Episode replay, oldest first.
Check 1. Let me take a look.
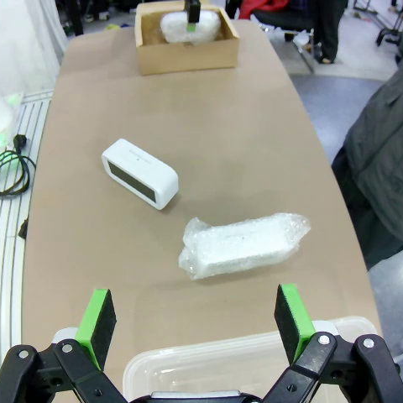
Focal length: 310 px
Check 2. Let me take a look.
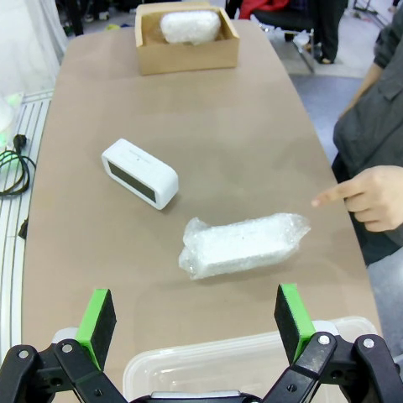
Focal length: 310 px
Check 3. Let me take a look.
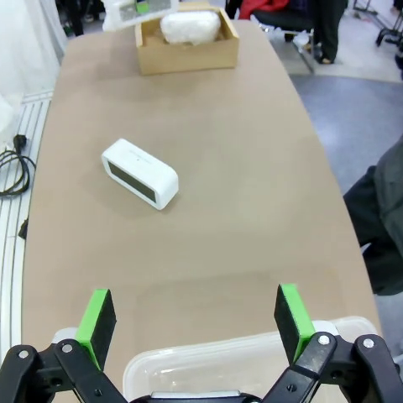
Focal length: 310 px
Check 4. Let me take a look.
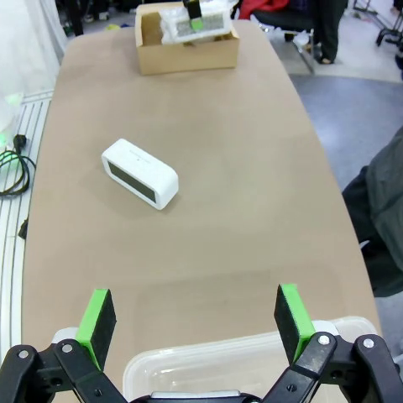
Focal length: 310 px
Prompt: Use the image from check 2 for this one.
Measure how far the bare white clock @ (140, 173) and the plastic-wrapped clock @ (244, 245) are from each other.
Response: The distance is about 19.8 centimeters.

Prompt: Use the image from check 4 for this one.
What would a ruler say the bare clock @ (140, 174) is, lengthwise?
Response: Around 14.0 centimeters long.

